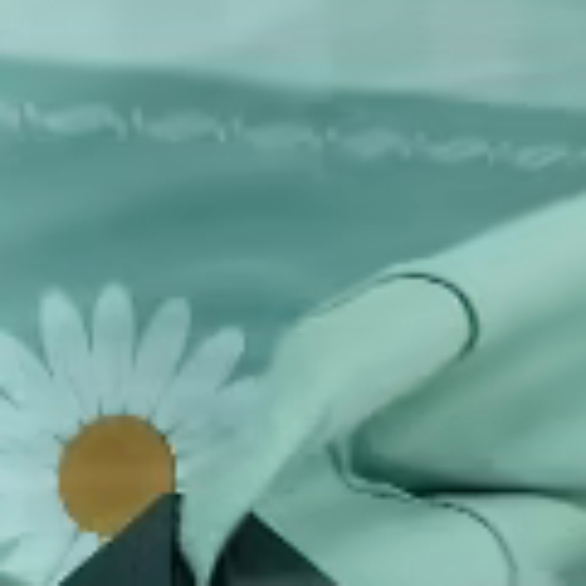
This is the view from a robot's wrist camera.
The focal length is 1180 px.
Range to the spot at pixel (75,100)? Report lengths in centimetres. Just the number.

36.5

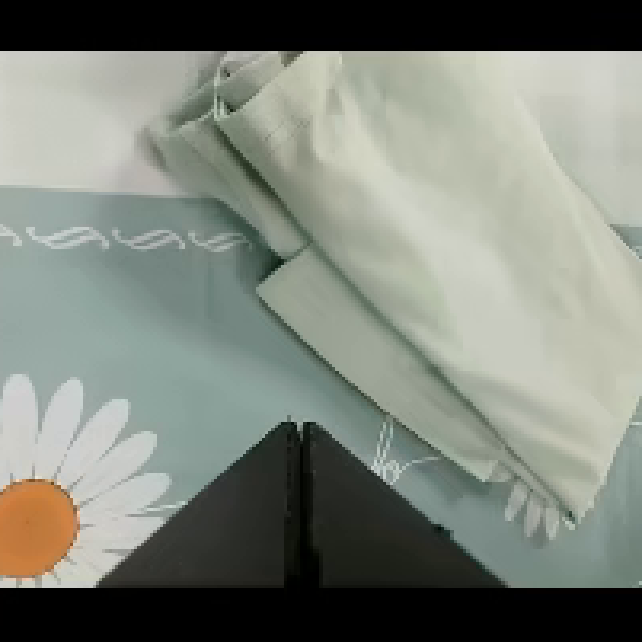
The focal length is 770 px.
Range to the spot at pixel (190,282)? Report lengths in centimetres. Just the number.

33.7

